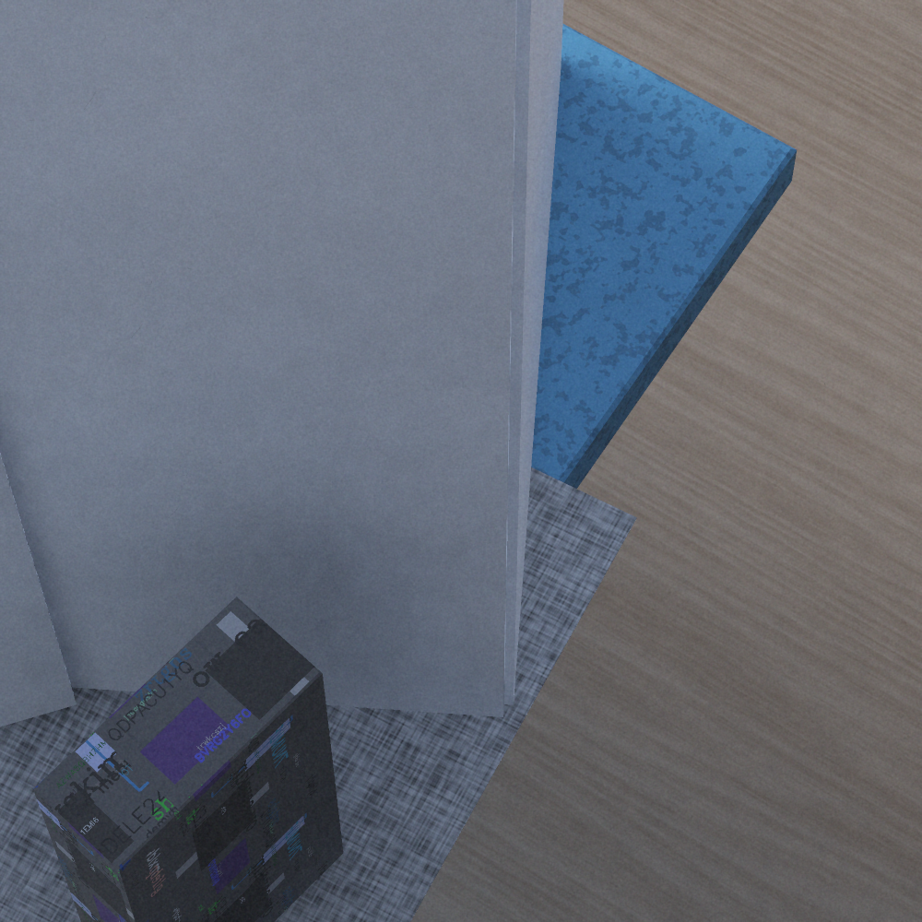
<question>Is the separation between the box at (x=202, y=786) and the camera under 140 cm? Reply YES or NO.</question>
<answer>YES.</answer>
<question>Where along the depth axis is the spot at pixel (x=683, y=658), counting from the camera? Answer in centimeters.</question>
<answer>Close to 192 cm.</answer>
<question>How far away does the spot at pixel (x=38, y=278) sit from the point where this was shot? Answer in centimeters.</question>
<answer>It's roughly 96 cm from the lens.</answer>
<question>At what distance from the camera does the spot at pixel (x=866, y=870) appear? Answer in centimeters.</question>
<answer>187 cm from the camera.</answer>
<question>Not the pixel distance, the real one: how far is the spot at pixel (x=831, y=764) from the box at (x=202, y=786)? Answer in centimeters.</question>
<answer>Around 90 cm, point to point.</answer>
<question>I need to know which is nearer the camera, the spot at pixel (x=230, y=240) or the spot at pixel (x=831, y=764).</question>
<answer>The spot at pixel (x=230, y=240).</answer>
